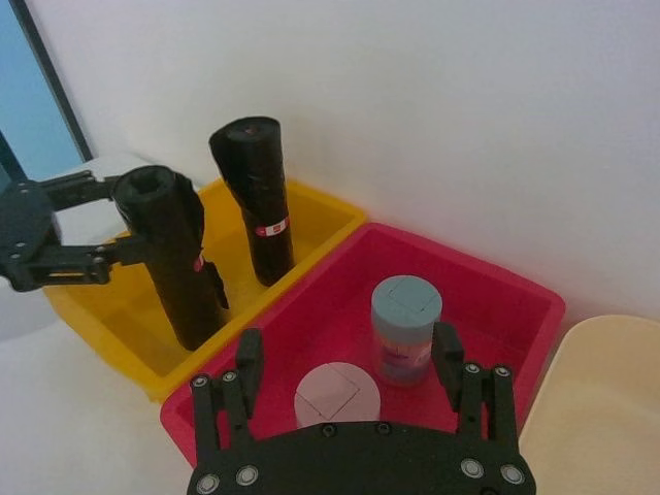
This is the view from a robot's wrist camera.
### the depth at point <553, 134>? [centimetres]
26.0 cm.

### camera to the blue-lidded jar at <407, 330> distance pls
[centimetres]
27.0 cm.

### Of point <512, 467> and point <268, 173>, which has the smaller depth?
Point <512, 467>.

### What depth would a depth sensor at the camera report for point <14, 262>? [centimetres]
21.8 cm.

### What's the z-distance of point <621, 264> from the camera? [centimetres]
27.7 cm.

